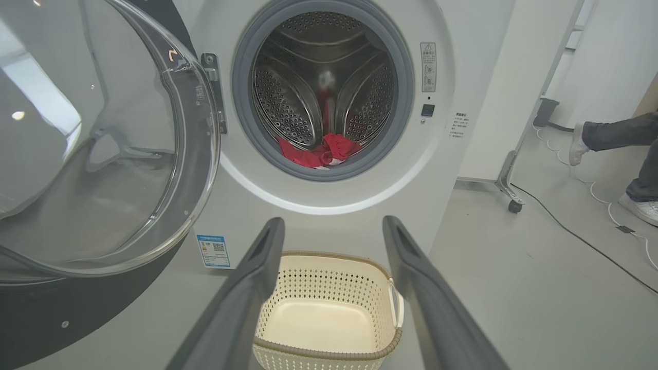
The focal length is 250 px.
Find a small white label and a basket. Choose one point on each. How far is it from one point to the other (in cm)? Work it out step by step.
Small white label: at (213, 250), depth ≈ 63.2 cm
Basket: at (330, 325), depth ≈ 56.8 cm
Difference in the image plane ≈ 33.5 cm
Depth difference = 63.2 - 56.8 = 6.4 cm
Total distance = sqrt(difference in the image plane^2 + depth difference^2) = sqrt(33.5^2 + 6.4^2) = 34.1 cm
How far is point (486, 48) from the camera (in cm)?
40.8
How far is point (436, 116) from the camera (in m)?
0.472
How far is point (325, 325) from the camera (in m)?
0.569
